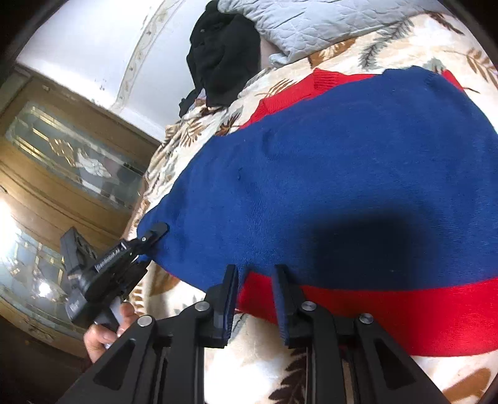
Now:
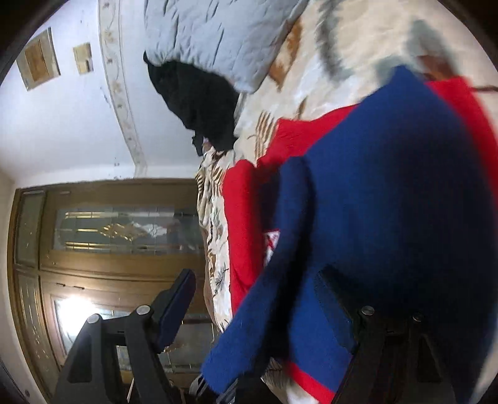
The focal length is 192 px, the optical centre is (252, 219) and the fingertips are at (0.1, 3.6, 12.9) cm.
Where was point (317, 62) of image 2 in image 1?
[356, 59]
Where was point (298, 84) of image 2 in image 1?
[331, 67]
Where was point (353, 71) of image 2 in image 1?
[382, 67]
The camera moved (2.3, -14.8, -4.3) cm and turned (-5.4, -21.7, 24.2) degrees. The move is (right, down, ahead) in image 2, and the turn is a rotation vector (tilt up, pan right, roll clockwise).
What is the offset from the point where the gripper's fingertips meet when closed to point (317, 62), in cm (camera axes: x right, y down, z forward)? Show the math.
In image 1: (356, 59)
Lens distortion: too large to triangulate
Estimated depth ≈ 15.4 cm
Right of the camera ≈ 7.3 cm
Down from the camera ≈ -17.8 cm
Offset = (right, down, depth) − fingertips = (7.3, -17.8, 15.4) − (0.1, 3.6, 12.9) = (7.2, -21.4, 2.5) cm
Between the fingers? no
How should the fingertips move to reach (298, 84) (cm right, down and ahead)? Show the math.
In image 1: (331, 67)
Lens distortion: too large to triangulate
Estimated depth ≈ 19.7 cm
Right of the camera ≈ 5.8 cm
Down from the camera ≈ -17.3 cm
Offset = (right, down, depth) − fingertips = (5.8, -17.3, 19.7) − (0.1, 3.6, 12.9) = (5.7, -20.9, 6.8) cm
Between the fingers? no
